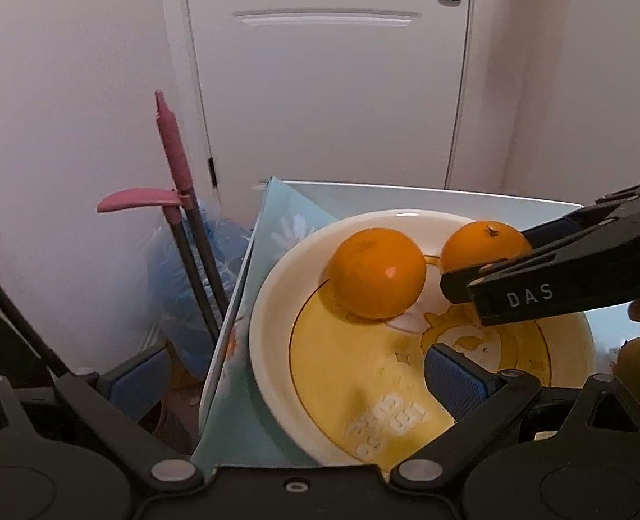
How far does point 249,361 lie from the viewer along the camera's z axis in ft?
0.71

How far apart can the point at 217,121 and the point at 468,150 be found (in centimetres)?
79.2

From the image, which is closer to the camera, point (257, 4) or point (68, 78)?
point (68, 78)

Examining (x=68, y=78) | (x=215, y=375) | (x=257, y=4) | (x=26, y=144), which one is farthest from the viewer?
(x=257, y=4)

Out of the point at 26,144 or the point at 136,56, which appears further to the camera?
the point at 136,56

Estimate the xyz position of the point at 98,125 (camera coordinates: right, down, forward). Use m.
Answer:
(-0.478, -0.293, 0.786)

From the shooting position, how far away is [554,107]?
885 mm

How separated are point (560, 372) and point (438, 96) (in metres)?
1.07

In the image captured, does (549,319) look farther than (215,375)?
Yes

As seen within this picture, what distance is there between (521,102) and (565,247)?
3.855ft

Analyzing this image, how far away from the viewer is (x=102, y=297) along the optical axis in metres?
0.86

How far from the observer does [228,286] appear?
2.731ft

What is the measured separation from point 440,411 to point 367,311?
0.07 meters

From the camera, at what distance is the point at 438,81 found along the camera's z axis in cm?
108.3

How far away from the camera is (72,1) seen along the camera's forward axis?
0.60 metres

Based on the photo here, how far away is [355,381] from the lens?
23.3 cm

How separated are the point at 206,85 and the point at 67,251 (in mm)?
686

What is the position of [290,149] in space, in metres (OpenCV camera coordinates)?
(-0.091, -0.349, 1.289)

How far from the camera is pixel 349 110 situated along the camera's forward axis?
1180 millimetres

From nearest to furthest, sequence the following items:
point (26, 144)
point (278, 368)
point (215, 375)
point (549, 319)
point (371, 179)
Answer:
1. point (215, 375)
2. point (278, 368)
3. point (549, 319)
4. point (26, 144)
5. point (371, 179)

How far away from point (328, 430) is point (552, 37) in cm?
107.9

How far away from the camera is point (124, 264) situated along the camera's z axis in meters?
0.95

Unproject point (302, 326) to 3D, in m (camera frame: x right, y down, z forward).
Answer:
(-0.011, 0.041, 0.258)
